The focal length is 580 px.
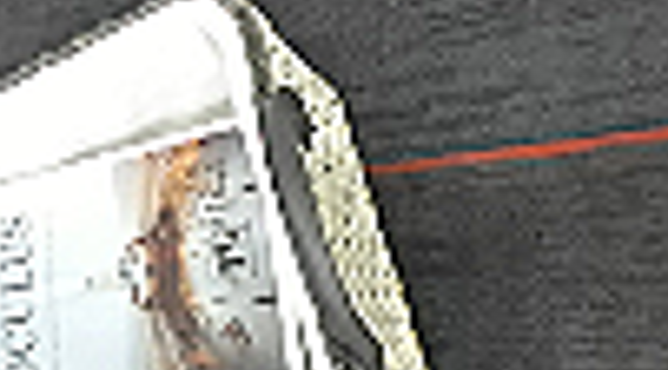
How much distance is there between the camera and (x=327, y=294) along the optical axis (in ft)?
0.801

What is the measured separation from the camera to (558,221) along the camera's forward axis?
0.396 metres

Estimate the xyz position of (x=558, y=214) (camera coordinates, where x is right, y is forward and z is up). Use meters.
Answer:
(0.151, 0.397, -0.021)

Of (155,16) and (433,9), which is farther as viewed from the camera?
(433,9)

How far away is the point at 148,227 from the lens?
0.368 m

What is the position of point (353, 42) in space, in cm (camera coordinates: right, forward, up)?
(1.5, 46.2, 11.1)

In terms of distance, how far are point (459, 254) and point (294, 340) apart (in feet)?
0.480

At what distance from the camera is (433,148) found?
429 mm

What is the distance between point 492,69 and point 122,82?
255 mm

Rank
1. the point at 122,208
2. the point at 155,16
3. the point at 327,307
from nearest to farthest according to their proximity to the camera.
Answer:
1. the point at 327,307
2. the point at 155,16
3. the point at 122,208

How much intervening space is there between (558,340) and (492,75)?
0.620ft

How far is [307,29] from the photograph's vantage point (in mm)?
475

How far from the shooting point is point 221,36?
0.299 meters

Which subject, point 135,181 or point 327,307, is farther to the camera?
point 135,181

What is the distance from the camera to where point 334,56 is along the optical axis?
0.464 metres

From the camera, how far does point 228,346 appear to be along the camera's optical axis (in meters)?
0.335

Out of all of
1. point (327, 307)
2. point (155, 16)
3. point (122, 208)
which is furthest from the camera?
point (122, 208)

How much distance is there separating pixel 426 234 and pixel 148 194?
19.6 cm

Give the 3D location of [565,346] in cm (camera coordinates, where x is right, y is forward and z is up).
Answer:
(15.2, 38.2, -10.7)

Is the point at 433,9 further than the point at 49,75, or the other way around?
the point at 433,9

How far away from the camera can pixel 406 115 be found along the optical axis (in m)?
0.439

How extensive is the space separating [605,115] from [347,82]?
183mm

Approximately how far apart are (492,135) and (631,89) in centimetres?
9.2
